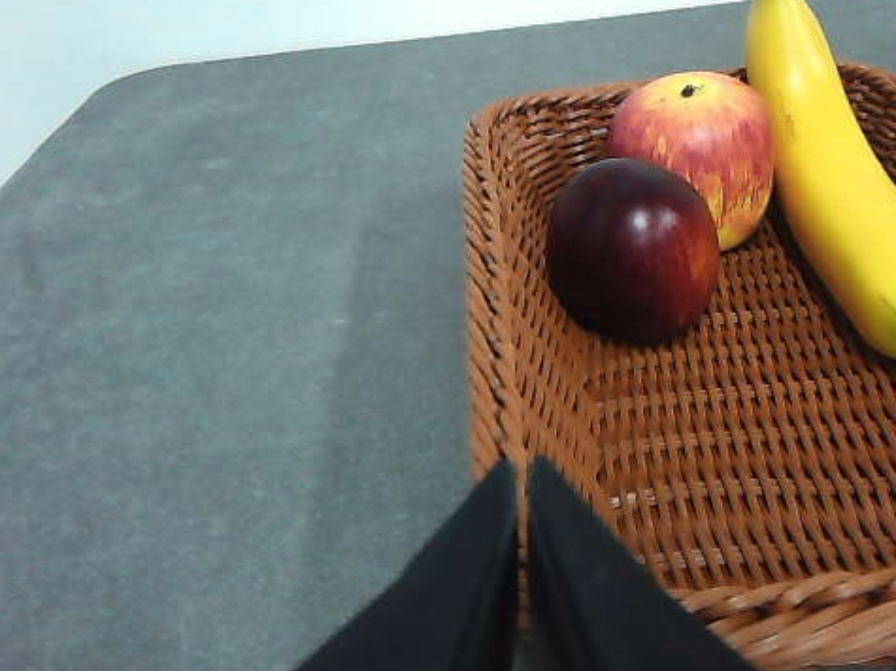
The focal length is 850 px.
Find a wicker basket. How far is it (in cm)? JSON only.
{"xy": [846, 507], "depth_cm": 25.1}
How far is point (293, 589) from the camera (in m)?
0.25
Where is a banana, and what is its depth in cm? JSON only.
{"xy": [883, 266], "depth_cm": 28.8}
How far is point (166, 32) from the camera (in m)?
0.68
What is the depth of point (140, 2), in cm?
66.1
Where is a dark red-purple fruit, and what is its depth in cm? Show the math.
Location: (632, 244)
Edges: (611, 336), (654, 164)
Span in pixels = sqrt((654 - 611)**2 + (336 - 164)**2) = 177 px
Physical span ~ 6.5 cm
Distance = focal length * physical span / span in pixels = 850 * 6.5 / 177 = 31.2 cm
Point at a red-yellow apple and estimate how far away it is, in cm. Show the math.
Location: (700, 125)
Edges: (641, 86), (769, 195)
Span in pixels = sqrt((769 - 641)**2 + (195 - 86)**2) = 168 px
Physical span ~ 6.9 cm
Distance = focal length * physical span / span in pixels = 850 * 6.9 / 168 = 34.9 cm
